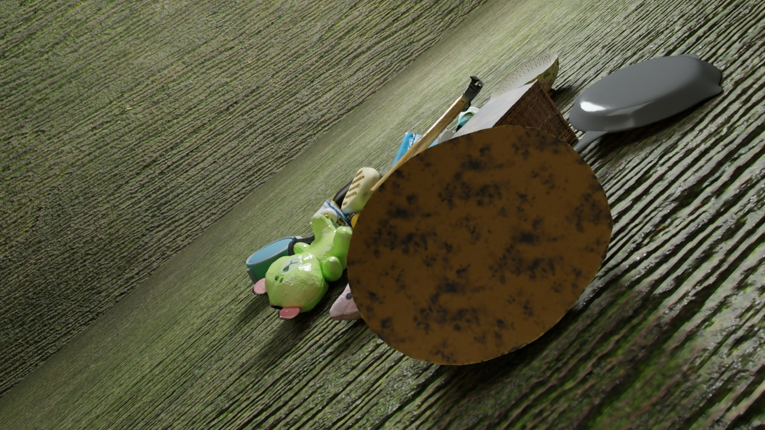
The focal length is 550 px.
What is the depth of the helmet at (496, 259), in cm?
57.1
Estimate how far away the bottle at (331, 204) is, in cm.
135.8
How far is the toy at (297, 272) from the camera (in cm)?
98.1
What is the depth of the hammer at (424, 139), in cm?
103.6
